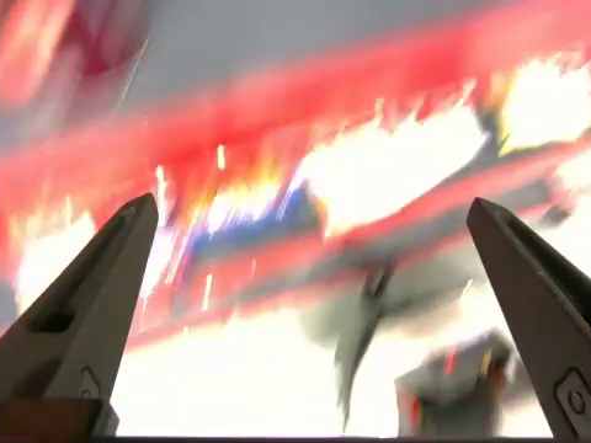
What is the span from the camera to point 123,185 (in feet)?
0.674

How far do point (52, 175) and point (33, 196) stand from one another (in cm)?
2.0

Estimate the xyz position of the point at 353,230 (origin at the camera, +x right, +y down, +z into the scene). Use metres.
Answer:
(0.090, 0.015, 0.626)

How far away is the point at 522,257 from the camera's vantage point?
9.8cm

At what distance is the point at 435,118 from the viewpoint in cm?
60.3

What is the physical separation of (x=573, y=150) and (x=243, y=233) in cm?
54.4

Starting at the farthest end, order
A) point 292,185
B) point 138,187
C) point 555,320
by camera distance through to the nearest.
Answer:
point 292,185 > point 138,187 > point 555,320

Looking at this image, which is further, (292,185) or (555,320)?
(292,185)

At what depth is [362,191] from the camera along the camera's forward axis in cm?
59.7

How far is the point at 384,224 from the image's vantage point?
67.2cm

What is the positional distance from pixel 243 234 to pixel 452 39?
1.388 ft

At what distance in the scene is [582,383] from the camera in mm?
77

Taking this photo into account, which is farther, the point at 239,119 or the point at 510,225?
the point at 239,119

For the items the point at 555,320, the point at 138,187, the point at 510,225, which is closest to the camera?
the point at 555,320

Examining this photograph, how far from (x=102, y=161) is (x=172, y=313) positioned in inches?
19.98

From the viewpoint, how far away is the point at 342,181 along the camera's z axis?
59.5 cm

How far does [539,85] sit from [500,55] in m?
0.500

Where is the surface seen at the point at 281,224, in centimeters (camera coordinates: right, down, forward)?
(-2.0, 0.5, 58.9)

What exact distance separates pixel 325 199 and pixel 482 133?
263 mm

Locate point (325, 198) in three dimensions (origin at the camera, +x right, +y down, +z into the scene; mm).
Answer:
(44, -32, 597)

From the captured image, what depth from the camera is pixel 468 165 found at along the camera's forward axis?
62.5 cm

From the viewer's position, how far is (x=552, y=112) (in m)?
0.623

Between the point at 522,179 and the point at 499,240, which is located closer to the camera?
the point at 499,240
